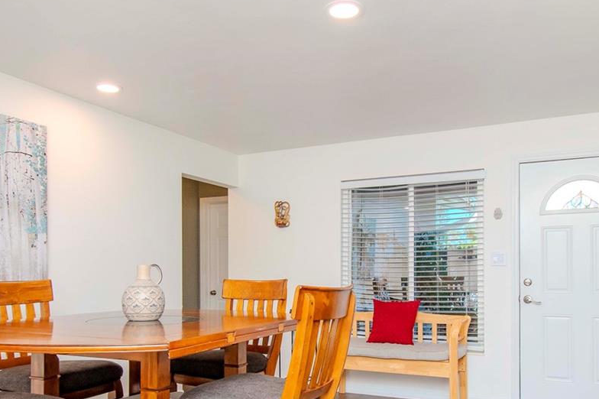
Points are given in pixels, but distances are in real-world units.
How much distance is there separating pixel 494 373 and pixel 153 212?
9.96ft

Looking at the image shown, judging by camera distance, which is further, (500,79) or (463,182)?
(463,182)

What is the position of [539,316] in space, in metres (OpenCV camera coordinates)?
(1.89, 0.94, 4.21)

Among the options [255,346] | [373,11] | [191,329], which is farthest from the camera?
[255,346]

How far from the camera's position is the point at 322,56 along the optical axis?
3115mm

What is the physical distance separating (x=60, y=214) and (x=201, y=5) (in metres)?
1.82

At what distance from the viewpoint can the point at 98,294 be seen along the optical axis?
3.81m

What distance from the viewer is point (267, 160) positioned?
5.49 meters

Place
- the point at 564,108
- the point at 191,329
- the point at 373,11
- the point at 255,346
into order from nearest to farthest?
the point at 191,329 → the point at 373,11 → the point at 255,346 → the point at 564,108

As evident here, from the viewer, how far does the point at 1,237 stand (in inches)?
125

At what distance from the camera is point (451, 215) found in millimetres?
4651

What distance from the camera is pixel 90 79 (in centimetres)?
348

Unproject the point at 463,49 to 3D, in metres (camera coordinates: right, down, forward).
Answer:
(0.86, -0.77, 3.02)

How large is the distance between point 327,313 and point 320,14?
56.1 inches

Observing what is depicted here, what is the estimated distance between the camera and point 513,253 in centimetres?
433

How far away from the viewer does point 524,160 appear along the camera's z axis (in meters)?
4.38

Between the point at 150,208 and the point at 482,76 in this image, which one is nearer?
the point at 482,76

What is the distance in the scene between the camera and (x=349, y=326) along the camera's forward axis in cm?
216

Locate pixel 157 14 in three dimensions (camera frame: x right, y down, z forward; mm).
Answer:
(-650, -824, 2642)

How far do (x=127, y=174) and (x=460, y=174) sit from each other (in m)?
2.68

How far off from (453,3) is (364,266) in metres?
2.86

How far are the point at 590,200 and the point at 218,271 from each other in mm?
3856
